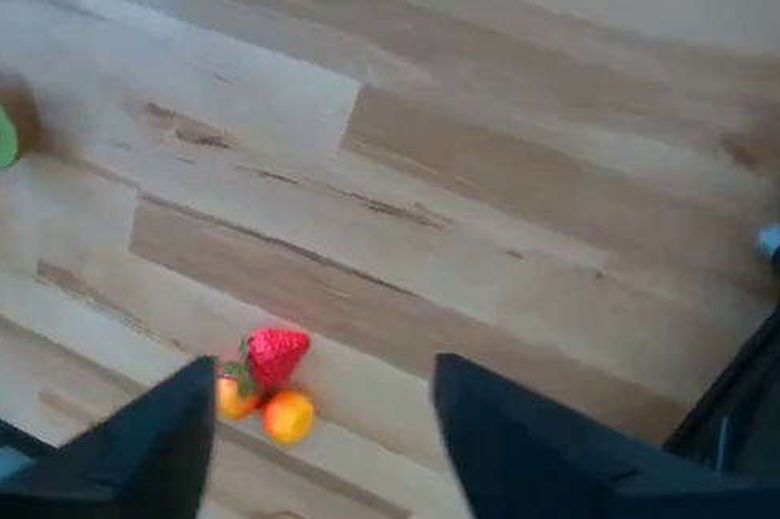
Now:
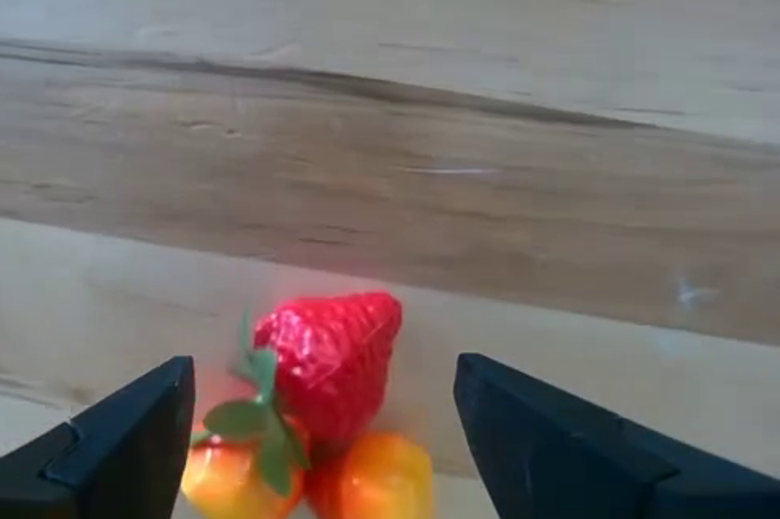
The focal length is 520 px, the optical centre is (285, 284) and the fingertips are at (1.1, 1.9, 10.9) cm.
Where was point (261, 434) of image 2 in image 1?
[240, 376]
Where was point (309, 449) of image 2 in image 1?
[263, 390]
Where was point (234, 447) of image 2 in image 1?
[229, 378]
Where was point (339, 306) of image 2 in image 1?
[284, 335]
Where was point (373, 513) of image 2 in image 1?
[278, 419]
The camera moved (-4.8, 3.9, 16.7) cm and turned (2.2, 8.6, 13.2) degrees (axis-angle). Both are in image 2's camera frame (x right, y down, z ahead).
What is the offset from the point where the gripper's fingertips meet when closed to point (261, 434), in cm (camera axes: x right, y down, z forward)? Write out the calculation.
Match in image 1: (240, 376)
Lens distortion: small
Corrected for the turn = (240, 376) rotated by (-2.2, -8.6, -13.2) degrees = (185, 416)
Shift in x = 185 - 261 = -76 px
Pixels from centre = 185 - 285 = -100 px
Depth = (focal length · move right - pixels from centre · move ahead) / shift = (520 · (-4.8) - (-100) · 16.7) / (-76) = (-2496 - (-1670)) / (-76) = -826 / (-76) = 10.9 cm
Right of the camera = (x - centre x) · depth / focal length = (261 - 285) · 10.9 / 520 = -0.5 cm
Down from the camera = (y - centre y) · depth / focal length = (434 - 284) · 10.9 / 520 = 3.1 cm
From the fingertips = (right, down, depth) - fingertips = (-0.5, 3.1, 10.9) - (1.1, 1.9, 10.9) = (-1.6, 1.2, 0.0) cm
Would the fingertips close on that exact spot? maybe
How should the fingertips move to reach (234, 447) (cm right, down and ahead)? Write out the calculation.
Match in image 1: (229, 378)
Lens distortion: small
Corrected for the turn = (229, 378) rotated by (-2.2, -8.6, -13.2) degrees = (174, 421)
Shift in x = 174 - 234 = -60 px
Pixels from centre = 174 - 285 = -111 px
Depth = (focal length · move right - pixels from centre · move ahead) / shift = (520 · (-4.8) - (-111) · 16.7) / (-60) = (-2496 - (-1853.7)) / (-60) = -642.3 / (-60) = 10.7 cm
Right of the camera = (x - centre x) · depth / focal length = (234 - 285) · 10.7 / 520 = -1.0 cm
Down from the camera = (y - centre y) · depth / focal length = (447 - 284) · 10.7 / 520 = 3.4 cm
From the fingertips = (right, down, depth) - fingertips = (-1.0, 3.4, 10.7) - (1.1, 1.9, 10.9) = (-2.1, 1.5, -0.2) cm
Would the fingertips close on that exact spot? maybe
